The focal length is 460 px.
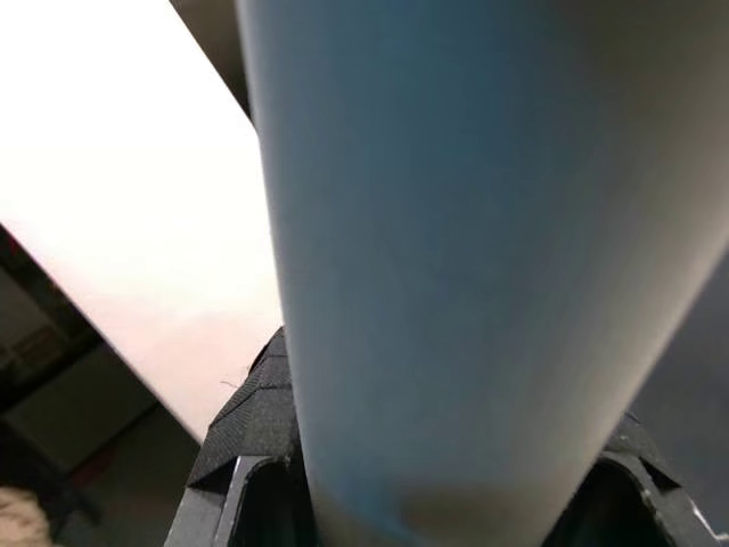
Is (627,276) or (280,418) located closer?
(627,276)

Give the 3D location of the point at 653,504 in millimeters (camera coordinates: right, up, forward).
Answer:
(38, -31, 59)

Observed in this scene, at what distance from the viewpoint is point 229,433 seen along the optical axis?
6.4 centimetres

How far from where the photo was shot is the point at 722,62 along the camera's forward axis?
0.036m

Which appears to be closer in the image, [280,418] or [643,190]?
[643,190]

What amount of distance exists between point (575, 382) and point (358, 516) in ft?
0.105

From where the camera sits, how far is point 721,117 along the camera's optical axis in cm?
3.6

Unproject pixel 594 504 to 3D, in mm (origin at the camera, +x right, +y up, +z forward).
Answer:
(32, -33, 64)

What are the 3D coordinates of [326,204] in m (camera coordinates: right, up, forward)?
(-0.004, 0.006, 0.043)

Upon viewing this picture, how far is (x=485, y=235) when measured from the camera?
1.55 inches

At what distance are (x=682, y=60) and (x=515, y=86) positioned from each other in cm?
1.3

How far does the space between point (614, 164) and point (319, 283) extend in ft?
0.097

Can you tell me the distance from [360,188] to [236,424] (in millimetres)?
42

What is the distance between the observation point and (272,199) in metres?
0.049

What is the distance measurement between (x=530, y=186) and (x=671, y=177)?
0.013 m

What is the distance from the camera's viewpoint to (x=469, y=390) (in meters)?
0.048

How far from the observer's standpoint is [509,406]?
49mm

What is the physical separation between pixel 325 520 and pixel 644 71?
0.063 metres

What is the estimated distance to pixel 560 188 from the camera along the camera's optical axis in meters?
0.037

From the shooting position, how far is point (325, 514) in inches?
2.40
